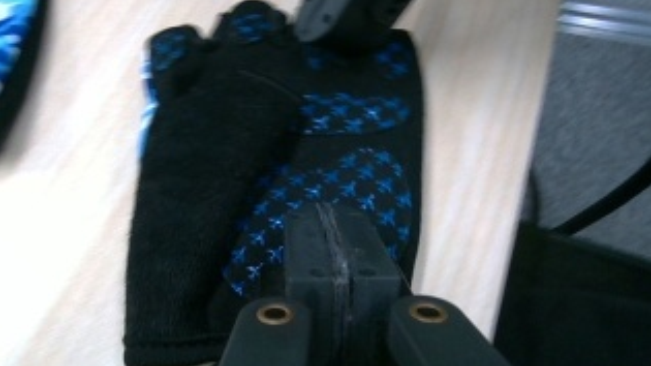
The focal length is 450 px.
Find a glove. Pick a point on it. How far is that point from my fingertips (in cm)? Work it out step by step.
Where the fingertips would meet: at (328, 234), depth ≈ 11.2 cm
Glove: at (286, 129), depth ≈ 12.4 cm
Ahead = object depth - fingertip depth = 12.4 - 11.2 = 1.2 cm
Right of the fingertips ≈ -1.0 cm
Down from the fingertips ≈ -2.8 cm
Distance = √(ahead² + right² + down²) = √(1.2² + (-1.0)² + (-2.8)²) = 3.2 cm
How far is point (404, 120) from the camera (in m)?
0.129
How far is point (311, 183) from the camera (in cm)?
10.8
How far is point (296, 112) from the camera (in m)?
0.129
